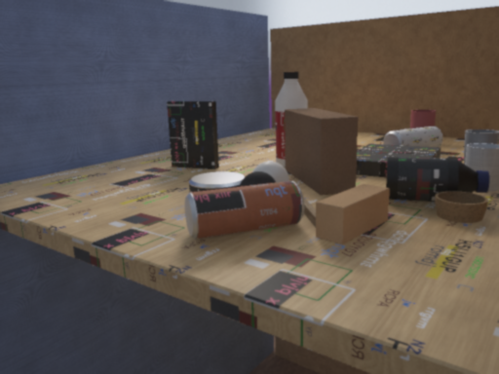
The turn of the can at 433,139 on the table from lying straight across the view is 29 deg.
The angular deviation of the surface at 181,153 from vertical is 0 deg.
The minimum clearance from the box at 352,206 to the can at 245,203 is 2.6 cm.
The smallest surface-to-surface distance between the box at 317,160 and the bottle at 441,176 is 4.4 cm.
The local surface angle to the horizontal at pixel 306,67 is 90 deg.
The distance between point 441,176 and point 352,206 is 18.2 cm.
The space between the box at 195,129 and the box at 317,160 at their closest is 13.5 cm.
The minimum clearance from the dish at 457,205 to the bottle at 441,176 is 0.5 cm.
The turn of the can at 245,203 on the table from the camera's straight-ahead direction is 71 deg.
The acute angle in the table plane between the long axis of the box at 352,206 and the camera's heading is 44 deg.
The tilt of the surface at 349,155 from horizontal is 90 deg.
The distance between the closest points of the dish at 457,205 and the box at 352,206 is 6.4 cm.
